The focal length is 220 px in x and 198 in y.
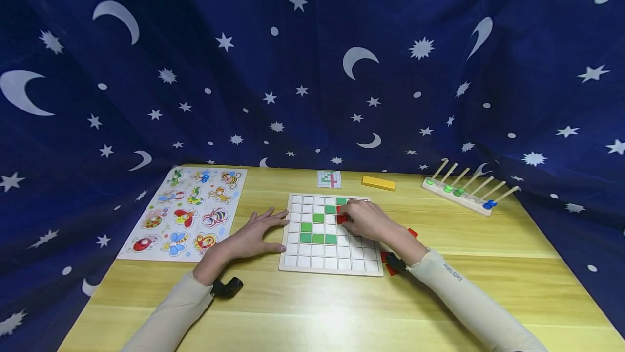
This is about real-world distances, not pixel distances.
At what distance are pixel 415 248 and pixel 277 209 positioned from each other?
12.79 inches

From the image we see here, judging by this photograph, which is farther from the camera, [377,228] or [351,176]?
[351,176]

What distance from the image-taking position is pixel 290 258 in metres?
0.49

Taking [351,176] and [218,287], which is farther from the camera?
[351,176]

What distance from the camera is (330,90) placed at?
463mm

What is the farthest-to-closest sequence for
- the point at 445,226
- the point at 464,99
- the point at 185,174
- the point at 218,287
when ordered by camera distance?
the point at 185,174 → the point at 445,226 → the point at 464,99 → the point at 218,287

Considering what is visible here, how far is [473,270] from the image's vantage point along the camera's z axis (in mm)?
473

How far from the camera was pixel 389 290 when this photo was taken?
1.496 feet

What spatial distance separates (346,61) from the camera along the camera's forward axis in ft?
1.31

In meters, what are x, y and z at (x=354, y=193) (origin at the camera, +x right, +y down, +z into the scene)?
(0.132, 0.053, 0.632)

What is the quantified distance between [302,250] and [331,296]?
0.12 metres

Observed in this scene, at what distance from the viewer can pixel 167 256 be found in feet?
1.61

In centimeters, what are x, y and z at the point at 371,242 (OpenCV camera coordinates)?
(15.0, 17.2, 52.4)

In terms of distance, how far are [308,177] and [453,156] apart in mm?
396

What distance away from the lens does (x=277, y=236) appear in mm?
528

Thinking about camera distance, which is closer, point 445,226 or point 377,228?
point 377,228

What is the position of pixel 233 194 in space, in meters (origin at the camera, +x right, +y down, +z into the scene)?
(-0.200, 0.056, 0.608)

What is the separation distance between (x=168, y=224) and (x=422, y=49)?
649 mm

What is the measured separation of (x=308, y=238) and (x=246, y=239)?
0.492 feet

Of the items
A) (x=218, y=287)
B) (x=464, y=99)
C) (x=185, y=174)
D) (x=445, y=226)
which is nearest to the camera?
(x=218, y=287)

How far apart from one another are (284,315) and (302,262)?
0.369 ft

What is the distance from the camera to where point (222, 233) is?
53.2 centimetres

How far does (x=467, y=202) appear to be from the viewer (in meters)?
0.61
